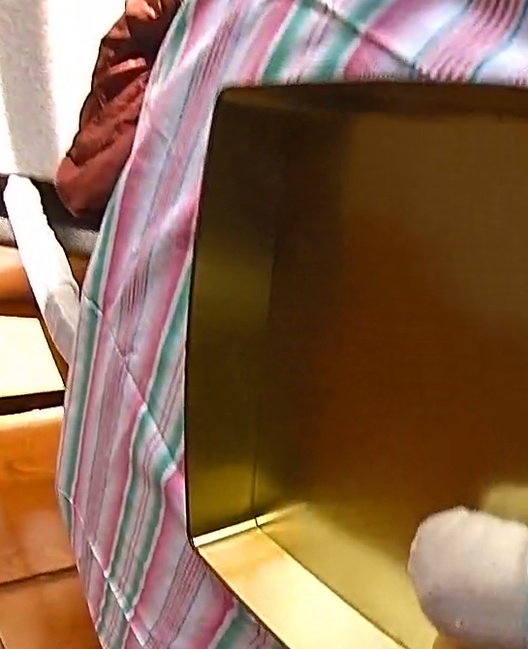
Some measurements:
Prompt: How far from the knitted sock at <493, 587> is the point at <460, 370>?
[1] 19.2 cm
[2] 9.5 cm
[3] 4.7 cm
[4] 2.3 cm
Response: 2

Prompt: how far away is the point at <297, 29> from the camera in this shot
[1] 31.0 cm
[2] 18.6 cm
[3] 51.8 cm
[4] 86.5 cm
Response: 1

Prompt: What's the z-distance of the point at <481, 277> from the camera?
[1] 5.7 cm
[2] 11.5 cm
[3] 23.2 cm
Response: 3

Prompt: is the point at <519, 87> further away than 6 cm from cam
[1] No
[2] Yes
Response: 2

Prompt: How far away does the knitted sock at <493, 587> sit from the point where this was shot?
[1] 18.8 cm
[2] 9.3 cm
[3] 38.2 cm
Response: 1

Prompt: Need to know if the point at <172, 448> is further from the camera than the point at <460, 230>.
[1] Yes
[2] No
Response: 1

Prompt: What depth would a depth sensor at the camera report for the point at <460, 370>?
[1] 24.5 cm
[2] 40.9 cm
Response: 1

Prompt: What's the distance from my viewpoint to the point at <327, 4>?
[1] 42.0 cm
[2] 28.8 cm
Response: 2

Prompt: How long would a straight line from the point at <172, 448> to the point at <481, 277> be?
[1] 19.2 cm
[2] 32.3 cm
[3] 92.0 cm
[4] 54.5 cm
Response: 2

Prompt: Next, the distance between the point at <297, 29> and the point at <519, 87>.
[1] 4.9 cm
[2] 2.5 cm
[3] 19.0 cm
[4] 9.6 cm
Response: 3

